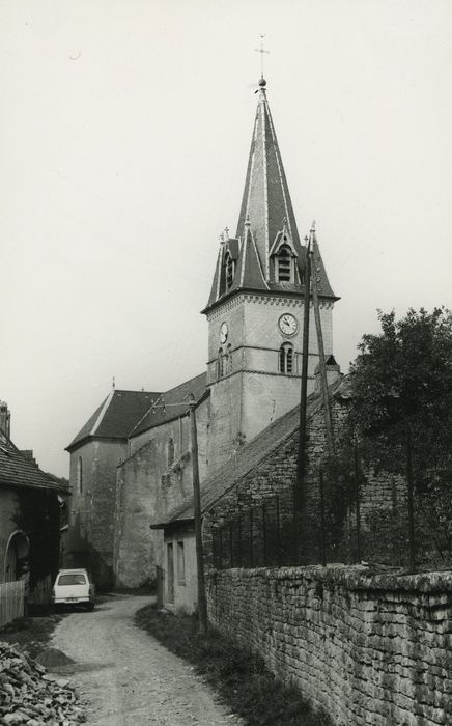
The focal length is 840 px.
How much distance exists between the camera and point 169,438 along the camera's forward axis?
51.3 metres

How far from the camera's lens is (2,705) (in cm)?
1020

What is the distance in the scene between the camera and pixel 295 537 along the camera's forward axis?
41.4 feet

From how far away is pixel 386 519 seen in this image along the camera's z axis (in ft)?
43.6

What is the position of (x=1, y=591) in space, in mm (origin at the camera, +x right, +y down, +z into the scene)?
(-5473, 5574, 20469)

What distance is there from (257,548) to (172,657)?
115 inches

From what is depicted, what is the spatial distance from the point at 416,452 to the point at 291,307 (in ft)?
76.6

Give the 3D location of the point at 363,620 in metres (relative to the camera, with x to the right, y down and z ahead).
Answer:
(1.33, 2.49, 8.12)

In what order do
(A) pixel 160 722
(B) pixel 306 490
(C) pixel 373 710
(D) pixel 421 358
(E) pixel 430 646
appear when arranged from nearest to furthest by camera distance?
(E) pixel 430 646, (C) pixel 373 710, (A) pixel 160 722, (B) pixel 306 490, (D) pixel 421 358

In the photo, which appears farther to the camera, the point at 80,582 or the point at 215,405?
the point at 215,405

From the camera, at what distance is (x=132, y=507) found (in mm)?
51656

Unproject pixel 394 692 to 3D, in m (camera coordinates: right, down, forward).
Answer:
(1.45, 2.83, 7.22)

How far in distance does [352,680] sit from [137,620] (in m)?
18.5

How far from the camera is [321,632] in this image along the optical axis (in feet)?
32.9

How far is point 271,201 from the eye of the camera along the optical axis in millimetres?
49188

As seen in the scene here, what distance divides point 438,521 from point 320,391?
1452 centimetres

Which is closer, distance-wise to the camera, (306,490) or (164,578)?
(306,490)

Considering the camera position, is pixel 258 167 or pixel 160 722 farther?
pixel 258 167

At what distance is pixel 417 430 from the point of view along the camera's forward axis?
26.7 meters

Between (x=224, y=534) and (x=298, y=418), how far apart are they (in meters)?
7.98

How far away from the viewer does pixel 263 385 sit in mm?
45375

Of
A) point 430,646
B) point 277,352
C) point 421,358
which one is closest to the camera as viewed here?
point 430,646

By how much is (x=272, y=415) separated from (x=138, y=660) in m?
29.2
